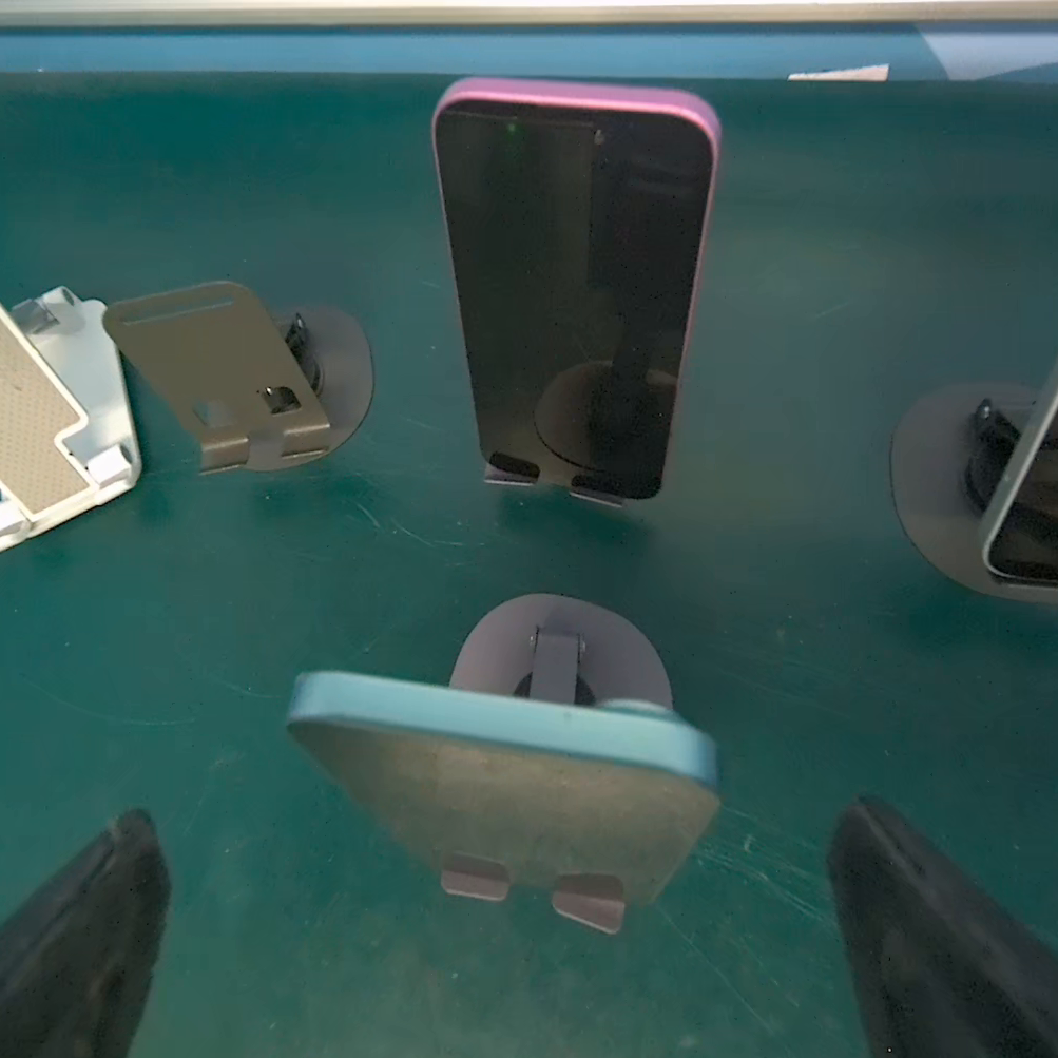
> Destination is the grey phone stand at <561, 656>. Moving the blue phone at <508, 788> there: closer to the camera or farther from the camera?
farther
> The empty grey stand at <234, 371> is the target. Which way does the grey phone stand at <561, 656> have to move in the image to reach it, right or left?
left
> What 3D move in camera directions (left/right, up/down, forward/back) takes the blue phone at <508, 788> to the position of the empty grey stand at <234, 371>? [centimetres] Positive means right and up and forward.
-10.2, 8.1, 15.5
> To reach the pink phone at <572, 295>, which is stationary, would the blue phone at <508, 788> move closer to the camera or farther from the camera?
farther
> Considering only width, is the pink phone at <572, 295> too wide to pass between fingers opened to 20 centimetres?
Nope
> In this wrist-camera shot, is the empty grey stand at <234, 371> to the right or the left of the pink phone at <572, 295>?
left
> For reaching the empty grey stand at <234, 371>, does the grey phone stand at <561, 656> go up or down in the picture?
up
